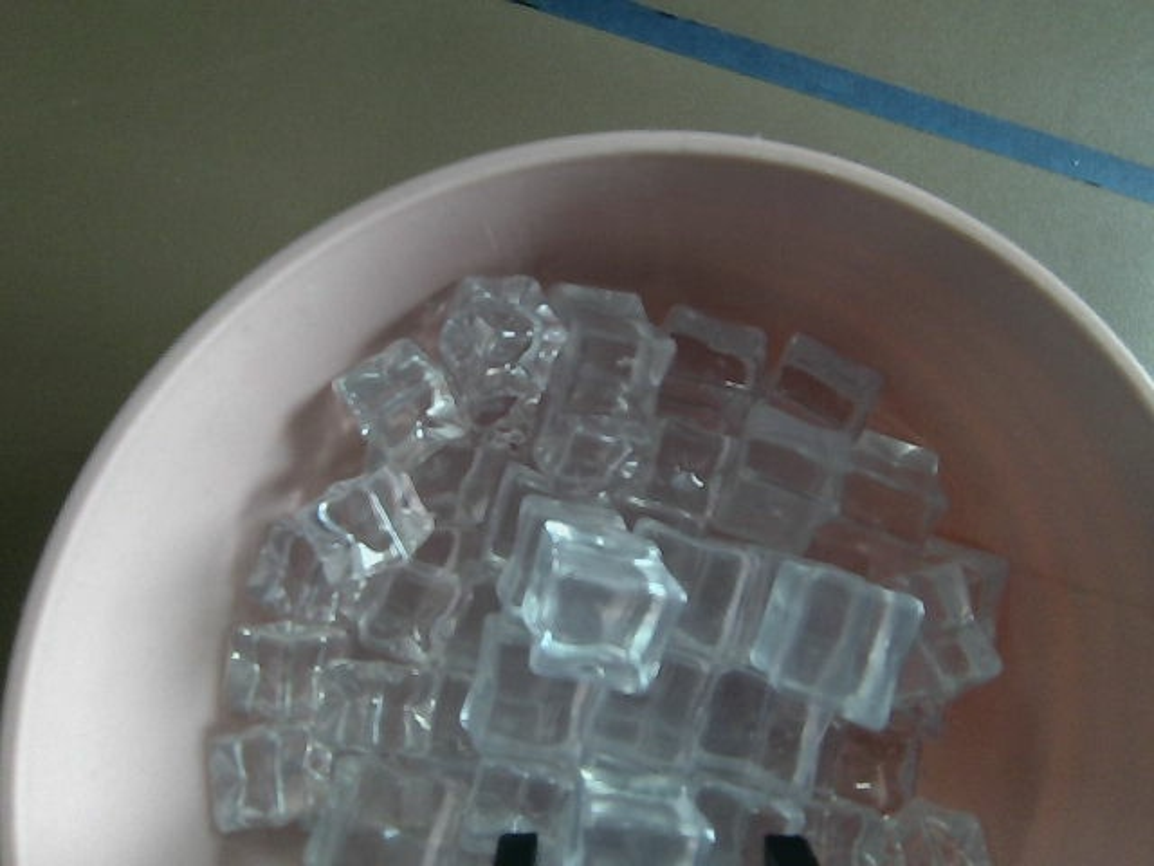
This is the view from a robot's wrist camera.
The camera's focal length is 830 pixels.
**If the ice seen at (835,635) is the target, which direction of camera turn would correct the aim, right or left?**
right

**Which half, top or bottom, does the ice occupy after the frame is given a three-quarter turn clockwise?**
top

